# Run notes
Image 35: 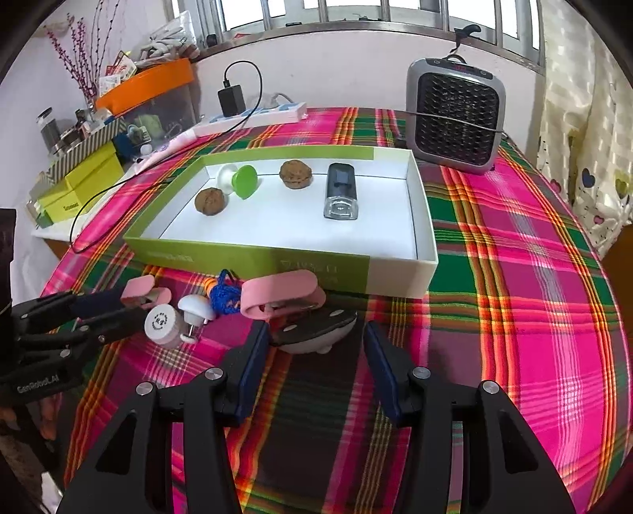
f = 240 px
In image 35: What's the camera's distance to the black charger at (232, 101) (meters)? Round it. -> 0.39 m
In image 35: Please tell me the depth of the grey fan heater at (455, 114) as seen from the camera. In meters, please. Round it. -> 0.19 m
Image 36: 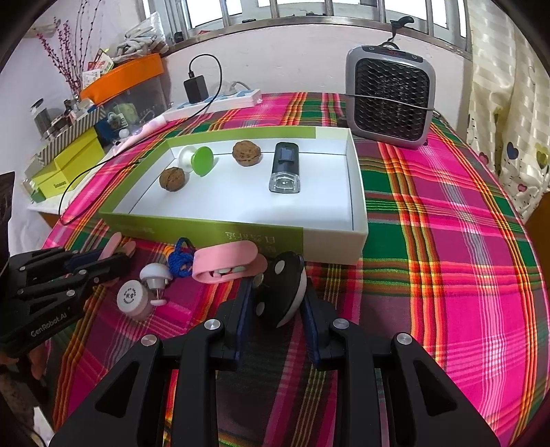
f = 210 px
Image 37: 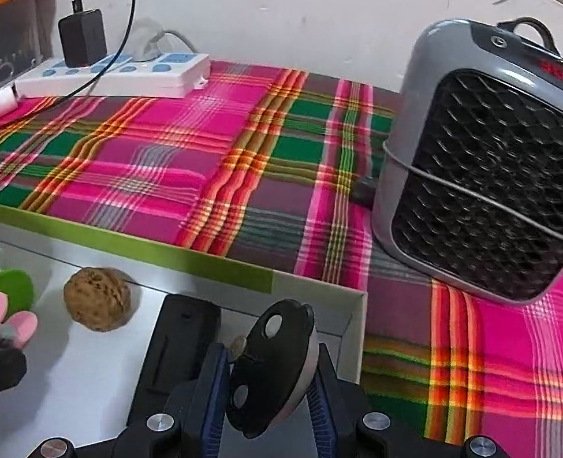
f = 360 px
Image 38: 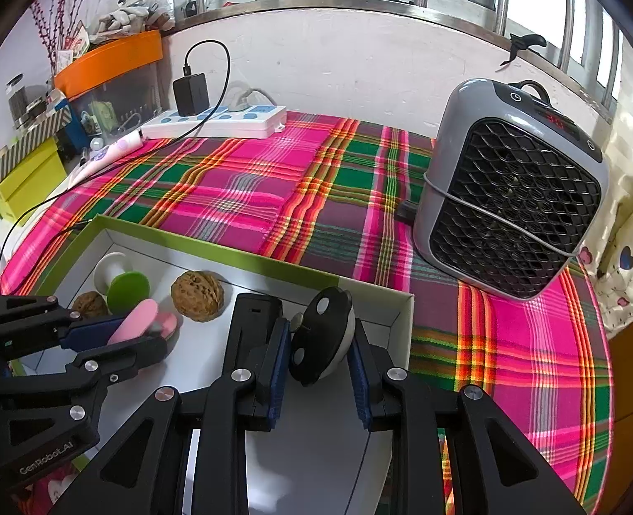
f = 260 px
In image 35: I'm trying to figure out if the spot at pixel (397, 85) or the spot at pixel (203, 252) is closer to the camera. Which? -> The spot at pixel (203, 252)
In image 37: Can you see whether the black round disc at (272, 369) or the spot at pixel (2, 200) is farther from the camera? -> The spot at pixel (2, 200)
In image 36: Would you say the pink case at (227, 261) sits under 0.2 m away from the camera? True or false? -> True
